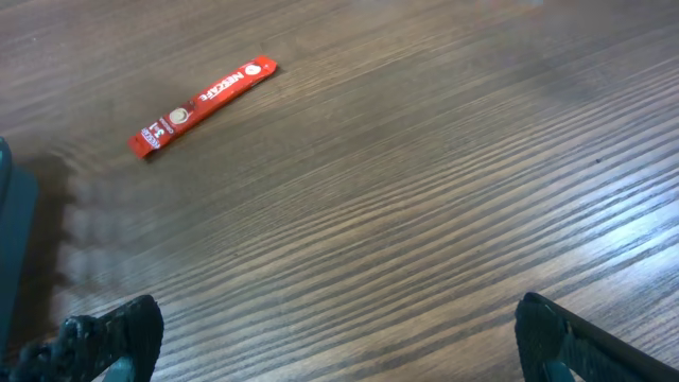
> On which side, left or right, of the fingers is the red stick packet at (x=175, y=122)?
Left
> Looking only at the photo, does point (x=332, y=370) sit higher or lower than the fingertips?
Lower
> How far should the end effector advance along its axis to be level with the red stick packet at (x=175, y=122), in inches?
Roughly 9.4 in
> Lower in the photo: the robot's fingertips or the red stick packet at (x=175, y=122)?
The robot's fingertips
